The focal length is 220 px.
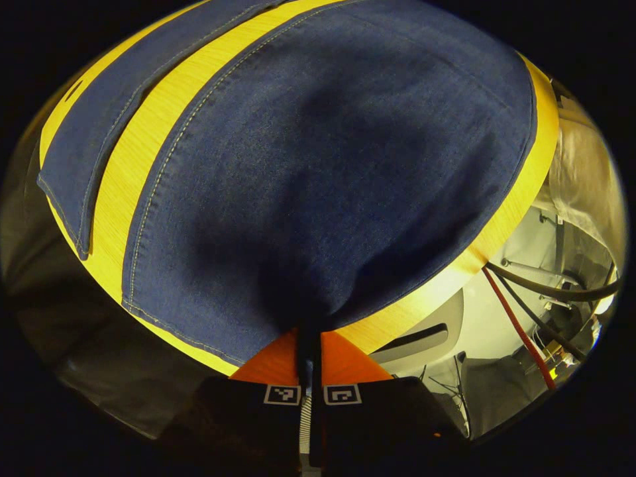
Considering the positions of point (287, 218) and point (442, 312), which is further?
point (442, 312)

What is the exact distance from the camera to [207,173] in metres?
0.092

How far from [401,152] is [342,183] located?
1.32 inches

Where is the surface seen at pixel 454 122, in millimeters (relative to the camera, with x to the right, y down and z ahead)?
(73, -70, 78)

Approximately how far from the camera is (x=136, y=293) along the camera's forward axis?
11.2 cm

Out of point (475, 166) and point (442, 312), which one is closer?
point (475, 166)

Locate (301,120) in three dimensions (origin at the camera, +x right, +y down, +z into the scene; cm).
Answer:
(-0.7, -6.2, 8.4)

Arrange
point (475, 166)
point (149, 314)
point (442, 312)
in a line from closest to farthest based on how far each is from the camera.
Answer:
1. point (475, 166)
2. point (149, 314)
3. point (442, 312)

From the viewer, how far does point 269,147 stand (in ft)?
0.292

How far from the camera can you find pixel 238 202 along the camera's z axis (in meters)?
0.097

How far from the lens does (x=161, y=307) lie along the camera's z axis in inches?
4.63

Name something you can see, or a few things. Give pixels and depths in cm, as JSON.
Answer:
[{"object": "yellow wooden table", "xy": [142, 152], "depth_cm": 8.5}, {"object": "grey chair", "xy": [416, 338], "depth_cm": 21.5}]

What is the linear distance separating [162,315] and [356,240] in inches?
6.01

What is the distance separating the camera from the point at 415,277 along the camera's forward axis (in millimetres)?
104

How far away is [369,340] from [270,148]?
14.4 cm

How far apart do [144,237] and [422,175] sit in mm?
164

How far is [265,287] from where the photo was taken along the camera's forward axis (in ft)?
0.364

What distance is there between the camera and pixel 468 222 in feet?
0.304
